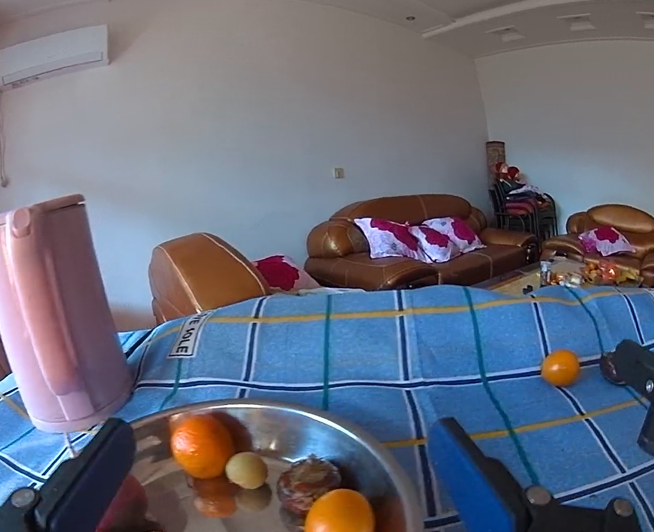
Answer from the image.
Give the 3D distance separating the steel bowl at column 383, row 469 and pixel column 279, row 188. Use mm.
roughly 2586 mm
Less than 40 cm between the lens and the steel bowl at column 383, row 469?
yes
